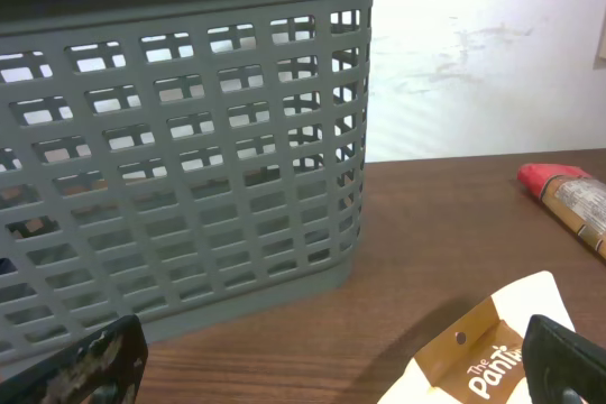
claw alignment to the small beige packet located at 465,369 (cm; use signs: + is right and down): 8, 11
the small beige packet located at 465,369 axial distance ahead of gripper (cm): 9
